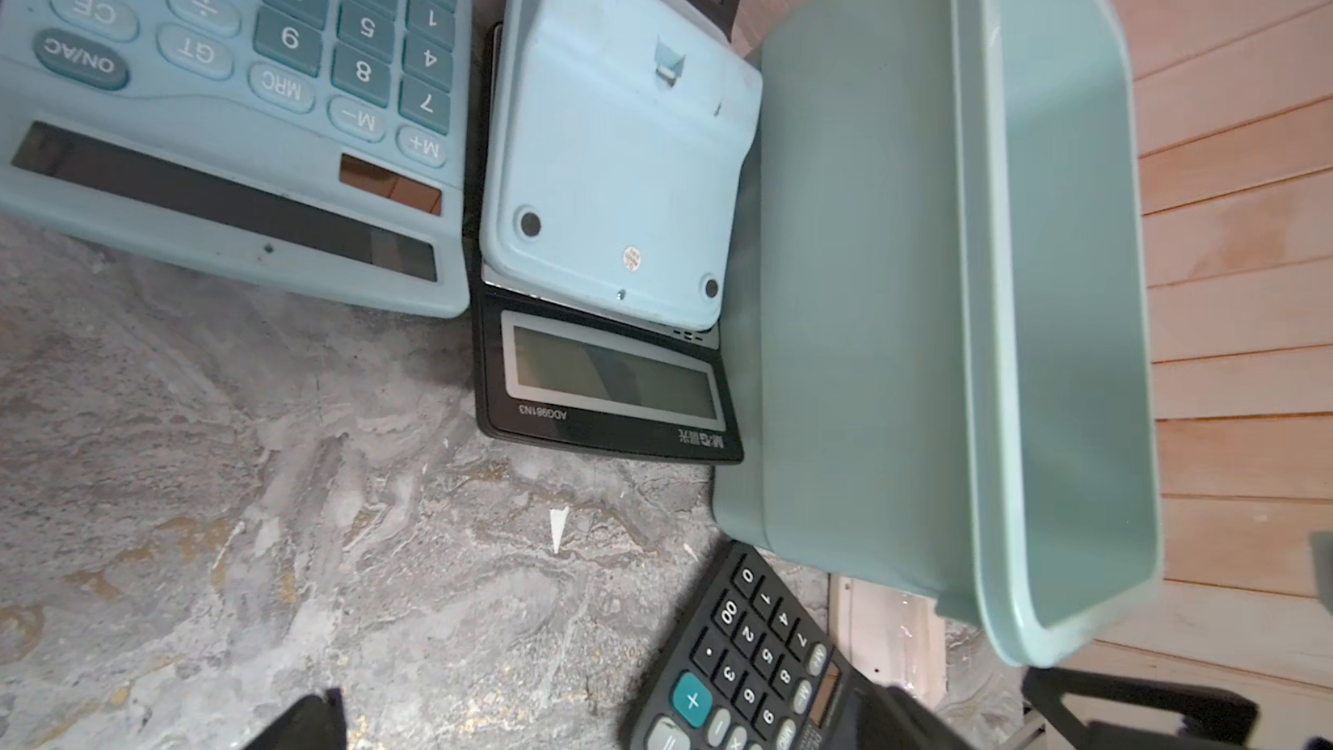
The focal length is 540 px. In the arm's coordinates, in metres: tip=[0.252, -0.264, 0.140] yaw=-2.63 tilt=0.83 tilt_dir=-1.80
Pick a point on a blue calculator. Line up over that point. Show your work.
Blue calculator: pixel (199, 158)
Going straight down, the gripper lands at: (392, 585)
Gap right in the picture ≈ -0.063 m
Gap up in the picture ≈ 0.118 m
Picture right, in the arm's axes = (cos(yaw), sin(yaw)) = (cos(-2.63), sin(-2.63)) = (-0.872, -0.490)
Picture up, in the arm's axes = (-sin(yaw), cos(yaw)) = (0.490, -0.872)
Move = gap right × picture right + gap up × picture up = -0.063 × (-0.872, -0.490) + 0.118 × (0.490, -0.872) = (0.113, -0.072) m
New position = tip + move = (0.252, -0.264) + (0.113, -0.072) = (0.365, -0.336) m
Length of the move = √(0.113² + (-0.072)²) = 0.134 m
Already lined up (within 0.02 m)? 0.134 ≥ 0.02, so no
